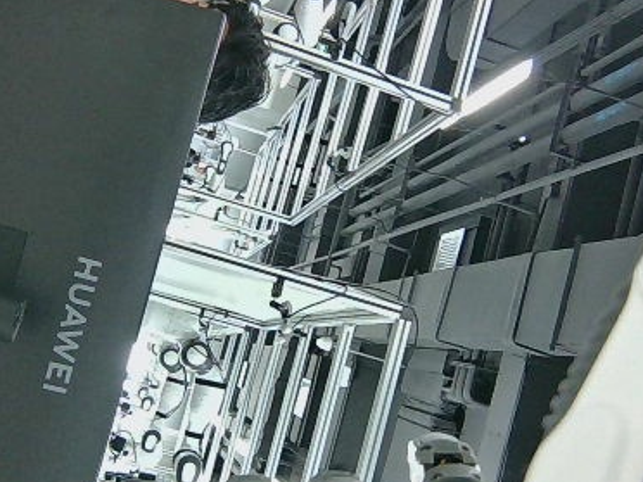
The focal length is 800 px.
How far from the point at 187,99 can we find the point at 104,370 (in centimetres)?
22.1

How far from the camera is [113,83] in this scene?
61.9cm

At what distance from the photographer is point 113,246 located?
0.611m

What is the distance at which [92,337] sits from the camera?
60.5 cm

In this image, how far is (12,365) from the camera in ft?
1.948

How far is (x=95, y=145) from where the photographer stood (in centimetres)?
61.4

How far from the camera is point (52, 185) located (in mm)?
606

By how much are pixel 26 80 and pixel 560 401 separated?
0.591m

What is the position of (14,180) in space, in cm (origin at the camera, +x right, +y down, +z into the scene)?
(-23.3, -4.6, 60.2)

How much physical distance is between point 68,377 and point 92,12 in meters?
0.281

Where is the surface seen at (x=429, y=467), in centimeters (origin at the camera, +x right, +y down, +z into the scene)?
(2.3, 4.9, 17.3)

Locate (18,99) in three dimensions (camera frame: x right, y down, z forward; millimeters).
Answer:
(-231, -108, 607)

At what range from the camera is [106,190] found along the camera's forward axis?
0.613 m

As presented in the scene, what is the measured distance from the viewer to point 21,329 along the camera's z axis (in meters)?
0.596

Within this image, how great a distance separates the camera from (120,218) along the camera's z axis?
61.4 cm
